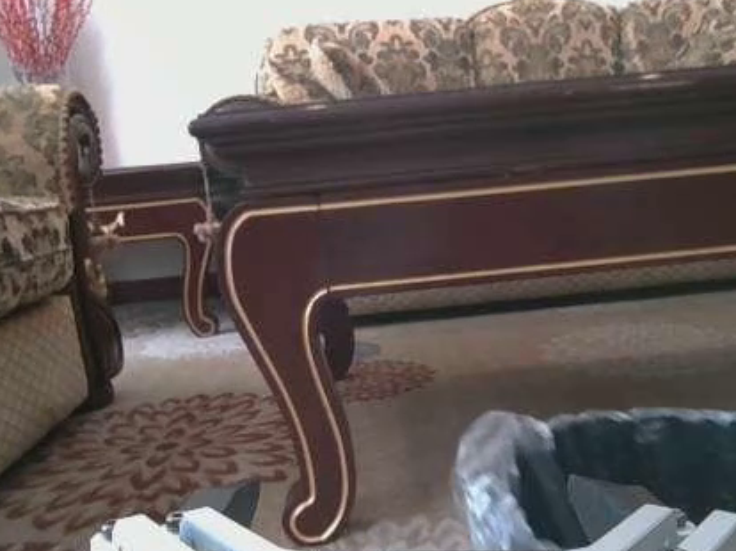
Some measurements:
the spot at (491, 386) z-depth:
138.2 centimeters.
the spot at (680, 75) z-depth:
74.6 centimeters.
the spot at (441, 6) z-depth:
278.8 centimeters.
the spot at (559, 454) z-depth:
45.2 centimeters.
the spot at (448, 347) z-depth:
171.4 centimeters.
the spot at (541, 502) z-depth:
43.7 centimeters.
